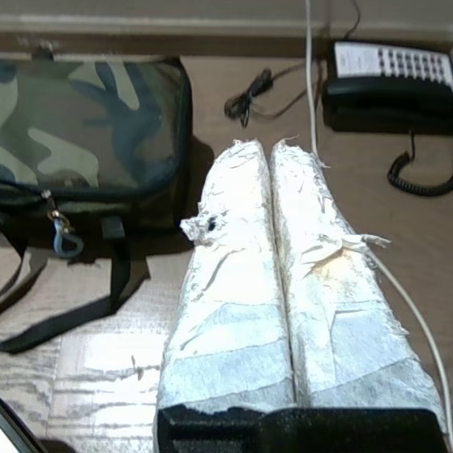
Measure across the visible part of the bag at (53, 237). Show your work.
Physical size ≈ 37.1 cm
Opposite edges: (51, 338), (58, 61)
Apparent size = √((58 − 51)² + (338 − 61)²) = 277 px
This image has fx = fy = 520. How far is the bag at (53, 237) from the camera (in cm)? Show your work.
Distance = focal length × physical size / apparent size = 520 × 37.1 / 277 = 69.6 cm
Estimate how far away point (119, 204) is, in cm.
64.1
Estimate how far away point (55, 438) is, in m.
0.65
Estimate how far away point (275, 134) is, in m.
0.88
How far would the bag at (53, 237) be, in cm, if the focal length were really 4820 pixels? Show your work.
Distance = focal length × physical size / apparent size = 4820 × 37.1 / 277 = 645.6 cm
